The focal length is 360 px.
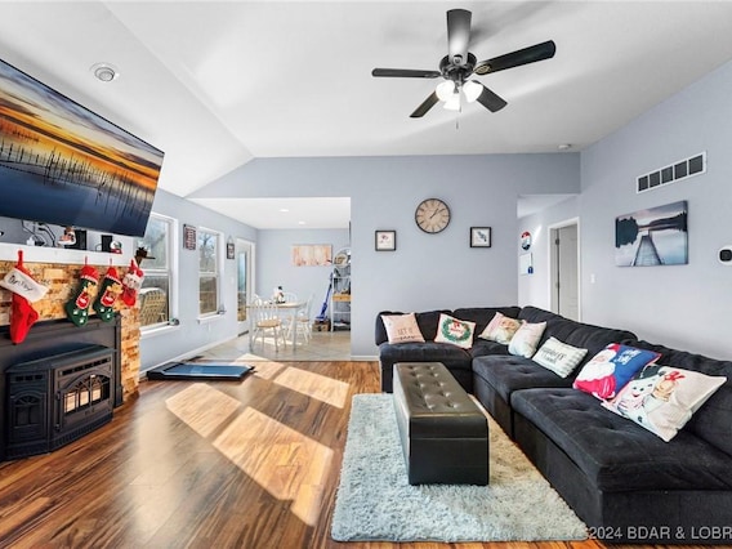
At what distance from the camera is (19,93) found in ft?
7.10

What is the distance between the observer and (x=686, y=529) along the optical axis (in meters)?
1.65

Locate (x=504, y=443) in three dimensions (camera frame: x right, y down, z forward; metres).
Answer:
(0.98, 1.20, 2.59)

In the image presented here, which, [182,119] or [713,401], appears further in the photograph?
[182,119]

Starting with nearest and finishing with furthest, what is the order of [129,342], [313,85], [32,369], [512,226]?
1. [32,369]
2. [313,85]
3. [129,342]
4. [512,226]

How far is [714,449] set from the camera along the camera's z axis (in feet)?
5.67

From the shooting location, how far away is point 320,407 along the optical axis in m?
3.34

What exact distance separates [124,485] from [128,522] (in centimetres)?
39

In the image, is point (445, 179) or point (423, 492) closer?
point (423, 492)

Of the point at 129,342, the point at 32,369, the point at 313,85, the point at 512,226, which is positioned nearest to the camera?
the point at 32,369

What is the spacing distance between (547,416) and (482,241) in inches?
125

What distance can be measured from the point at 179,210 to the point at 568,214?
567 centimetres

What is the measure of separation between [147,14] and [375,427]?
10.6ft

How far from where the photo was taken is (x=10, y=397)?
2400 mm

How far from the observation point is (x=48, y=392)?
2.50 metres

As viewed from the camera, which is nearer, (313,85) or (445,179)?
(313,85)

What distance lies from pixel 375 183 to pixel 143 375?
3788mm

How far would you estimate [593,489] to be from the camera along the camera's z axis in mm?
1695

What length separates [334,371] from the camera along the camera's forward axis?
4.56 meters

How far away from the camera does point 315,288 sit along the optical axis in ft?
27.5

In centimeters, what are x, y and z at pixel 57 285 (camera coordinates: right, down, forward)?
(-245, 9, 283)

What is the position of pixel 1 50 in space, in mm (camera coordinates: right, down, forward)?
(-2254, -1383, 2203)

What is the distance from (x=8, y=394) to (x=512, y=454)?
341 centimetres
